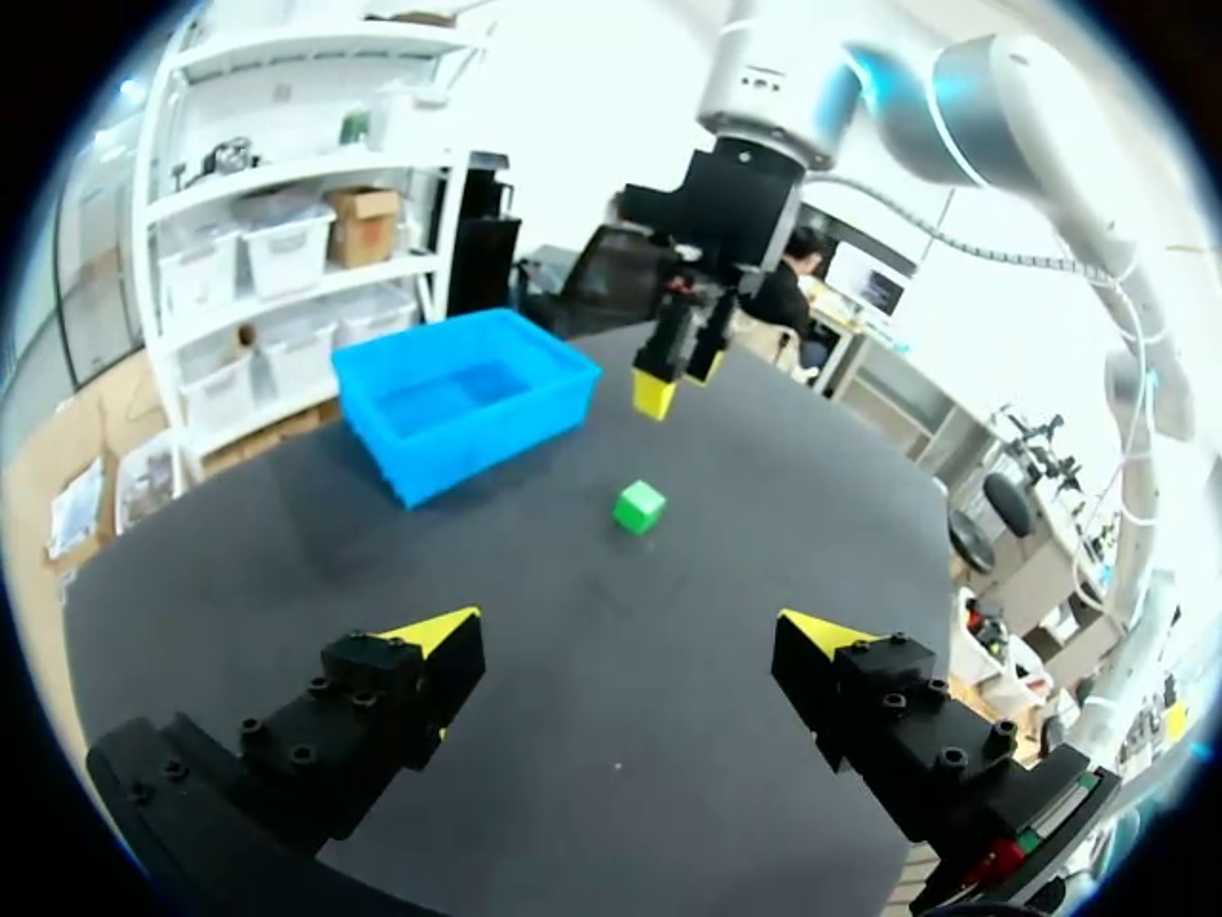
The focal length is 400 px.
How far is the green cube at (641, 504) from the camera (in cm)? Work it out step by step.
Real size ~ 4.1 cm
Edges: (621, 524), (655, 491)
Size in the image = sqrt((655 - 621)**2 + (524 - 491)**2) = 47 px
Depth = focal length * real size / size in the image = 400 * 4.1 / 47 = 34.9 cm
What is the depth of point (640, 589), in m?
0.308
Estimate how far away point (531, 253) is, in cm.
201.0
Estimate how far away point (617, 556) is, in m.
0.326
